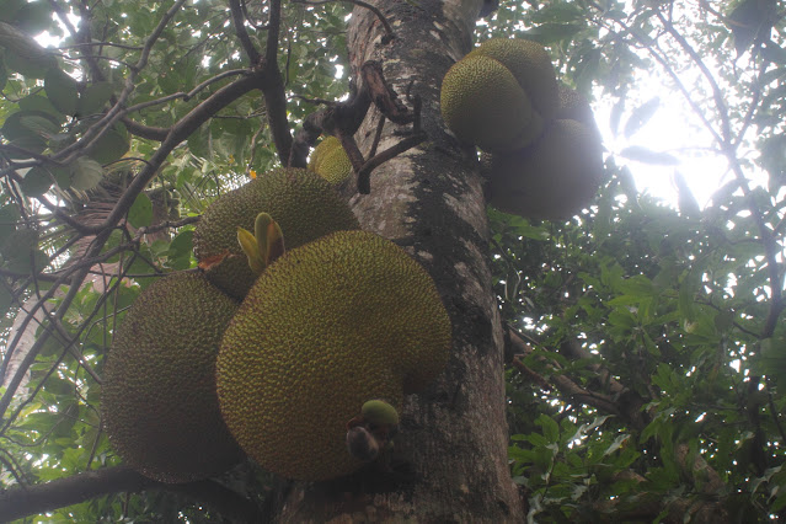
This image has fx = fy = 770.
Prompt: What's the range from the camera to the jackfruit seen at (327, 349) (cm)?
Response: 103.0

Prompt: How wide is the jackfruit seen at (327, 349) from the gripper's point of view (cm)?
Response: 35.4

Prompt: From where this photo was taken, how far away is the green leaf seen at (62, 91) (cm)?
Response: 140.6

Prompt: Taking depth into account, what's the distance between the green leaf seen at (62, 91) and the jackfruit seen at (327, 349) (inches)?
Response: 30.3

